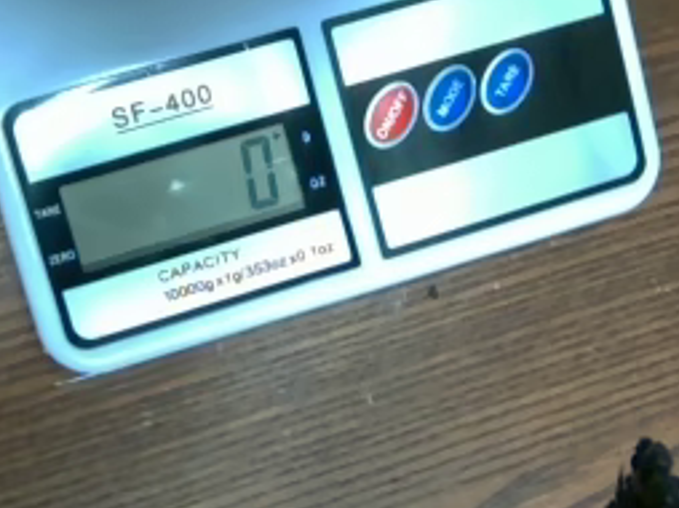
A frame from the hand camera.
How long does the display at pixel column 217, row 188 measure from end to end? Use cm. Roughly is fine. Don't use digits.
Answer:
five centimetres
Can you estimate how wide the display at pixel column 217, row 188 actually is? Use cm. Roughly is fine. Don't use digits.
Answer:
two centimetres
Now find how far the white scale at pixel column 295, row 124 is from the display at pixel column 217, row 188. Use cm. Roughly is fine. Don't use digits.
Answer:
two centimetres
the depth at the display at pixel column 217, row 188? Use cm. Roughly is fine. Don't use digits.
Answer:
twenty centimetres
